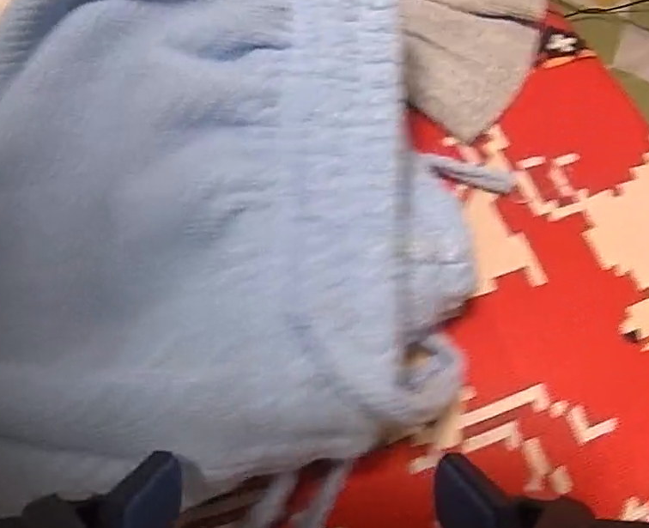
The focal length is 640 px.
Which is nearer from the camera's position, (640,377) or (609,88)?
(640,377)

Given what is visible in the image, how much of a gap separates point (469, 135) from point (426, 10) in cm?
7.7

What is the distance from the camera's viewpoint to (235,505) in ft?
0.83

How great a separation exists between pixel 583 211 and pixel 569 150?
34 mm

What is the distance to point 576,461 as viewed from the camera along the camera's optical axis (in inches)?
9.08

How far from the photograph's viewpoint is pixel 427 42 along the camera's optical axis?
31.4 cm

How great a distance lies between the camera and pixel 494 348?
0.840ft

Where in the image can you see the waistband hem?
(355,385)

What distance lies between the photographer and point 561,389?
24.4 cm

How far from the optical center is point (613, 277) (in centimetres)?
26.1

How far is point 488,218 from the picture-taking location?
28.2 cm

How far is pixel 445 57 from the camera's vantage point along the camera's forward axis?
31.2 cm

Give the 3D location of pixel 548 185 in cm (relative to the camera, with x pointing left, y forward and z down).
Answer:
(-10.4, 28.5, -3.8)

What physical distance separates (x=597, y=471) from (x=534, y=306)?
0.07 meters

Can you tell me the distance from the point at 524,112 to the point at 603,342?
0.12 metres

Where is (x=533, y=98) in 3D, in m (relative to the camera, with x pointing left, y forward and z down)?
(-0.106, 0.306, -0.085)

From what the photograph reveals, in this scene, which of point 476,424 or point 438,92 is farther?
point 438,92
